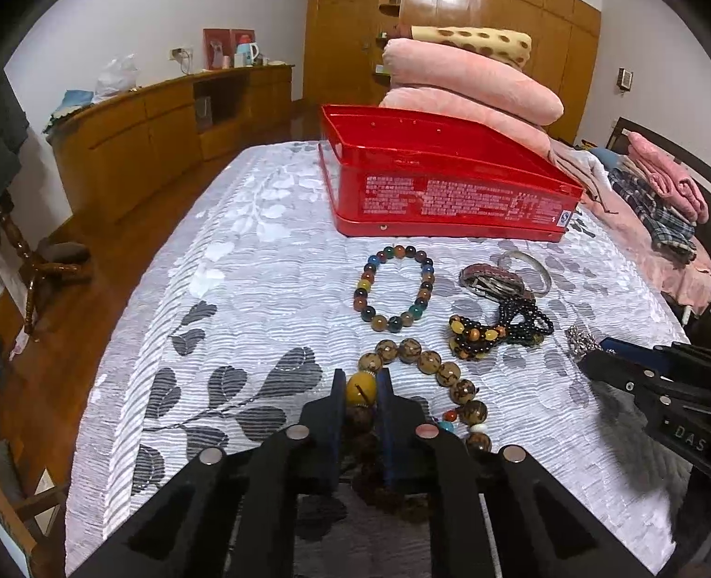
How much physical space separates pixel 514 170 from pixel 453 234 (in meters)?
0.075

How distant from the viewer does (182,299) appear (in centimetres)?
15.0

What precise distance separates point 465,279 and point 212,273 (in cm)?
16.4

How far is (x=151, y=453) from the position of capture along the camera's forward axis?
85mm

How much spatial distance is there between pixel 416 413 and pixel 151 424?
0.115 metres

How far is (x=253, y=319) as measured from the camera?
145mm

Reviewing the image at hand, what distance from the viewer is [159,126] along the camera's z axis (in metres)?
1.049

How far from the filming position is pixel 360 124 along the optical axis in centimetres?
34.1

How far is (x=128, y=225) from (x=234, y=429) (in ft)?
4.881

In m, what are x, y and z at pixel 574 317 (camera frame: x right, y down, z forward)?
(0.165, 0.019, 0.168)

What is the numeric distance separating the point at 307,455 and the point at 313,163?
32.1cm

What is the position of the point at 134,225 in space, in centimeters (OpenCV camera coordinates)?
(-107.1, -32.6, 105.7)

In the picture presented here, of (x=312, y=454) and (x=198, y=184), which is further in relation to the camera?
(x=198, y=184)

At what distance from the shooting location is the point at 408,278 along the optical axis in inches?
7.11

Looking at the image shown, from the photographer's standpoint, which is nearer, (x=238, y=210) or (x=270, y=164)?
(x=238, y=210)

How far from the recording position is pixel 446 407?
0.382 feet

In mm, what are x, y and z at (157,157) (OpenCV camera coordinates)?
(-1050, -711, 1127)

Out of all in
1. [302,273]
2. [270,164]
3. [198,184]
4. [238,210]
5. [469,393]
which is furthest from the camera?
[198,184]

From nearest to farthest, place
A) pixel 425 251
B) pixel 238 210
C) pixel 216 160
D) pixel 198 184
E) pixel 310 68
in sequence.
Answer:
pixel 425 251
pixel 238 210
pixel 198 184
pixel 216 160
pixel 310 68

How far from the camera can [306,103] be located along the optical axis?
3.283 m

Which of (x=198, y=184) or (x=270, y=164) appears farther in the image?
(x=198, y=184)

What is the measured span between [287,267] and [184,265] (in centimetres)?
7.5

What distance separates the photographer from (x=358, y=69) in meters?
2.821
